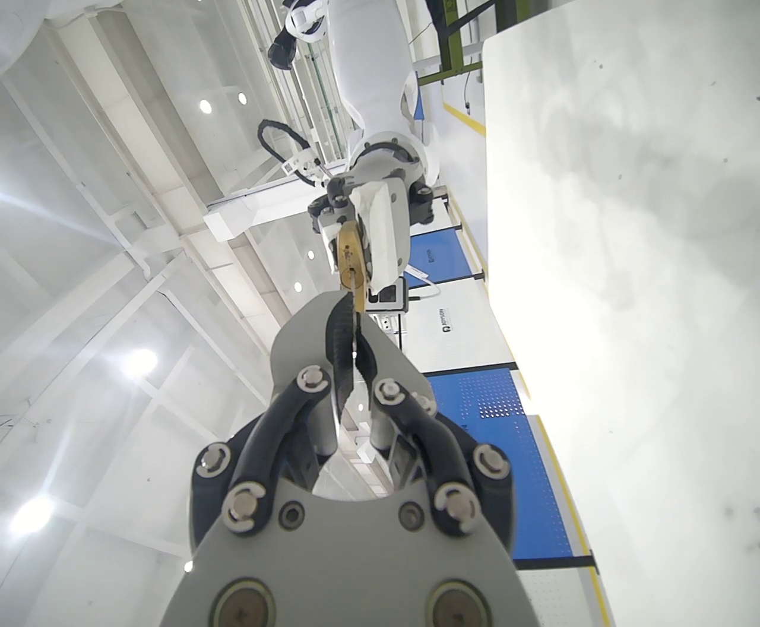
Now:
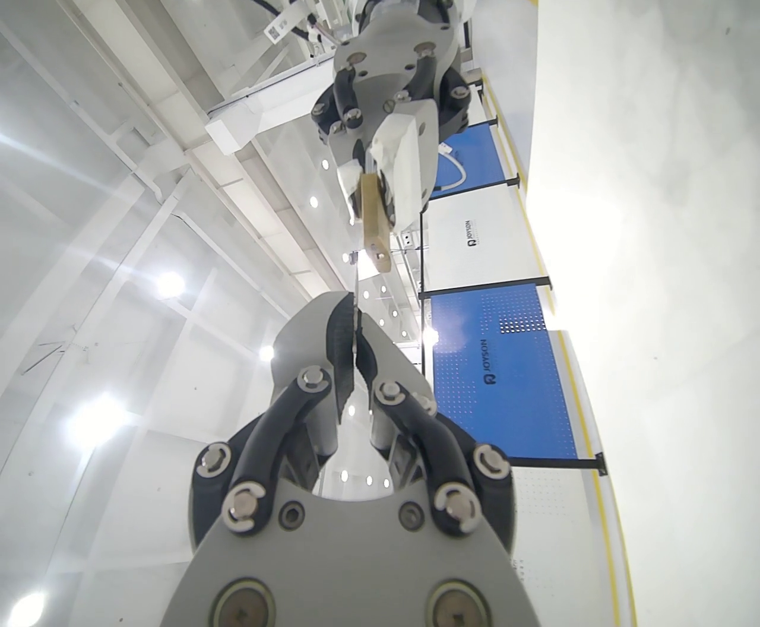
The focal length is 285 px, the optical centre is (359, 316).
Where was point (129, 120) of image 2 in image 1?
[131, 205]
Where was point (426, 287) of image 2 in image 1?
hidden
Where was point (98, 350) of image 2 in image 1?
[51, 426]
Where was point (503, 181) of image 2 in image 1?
[470, 276]
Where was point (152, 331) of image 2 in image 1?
[112, 409]
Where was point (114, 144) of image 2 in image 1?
[112, 224]
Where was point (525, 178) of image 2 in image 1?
[487, 271]
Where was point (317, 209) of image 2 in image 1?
[300, 293]
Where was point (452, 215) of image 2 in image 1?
[426, 303]
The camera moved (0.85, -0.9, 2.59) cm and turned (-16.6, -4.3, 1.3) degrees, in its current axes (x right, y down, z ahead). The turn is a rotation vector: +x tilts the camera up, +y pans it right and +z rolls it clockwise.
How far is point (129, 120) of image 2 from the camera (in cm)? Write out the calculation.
Match in image 1: (131, 205)
Lens distortion: too large to triangulate
Estimated depth ≈ 238.6 cm
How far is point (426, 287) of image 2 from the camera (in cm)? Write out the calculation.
Match in image 1: hidden, so can't triangulate
Estimated depth ≈ 283.1 cm
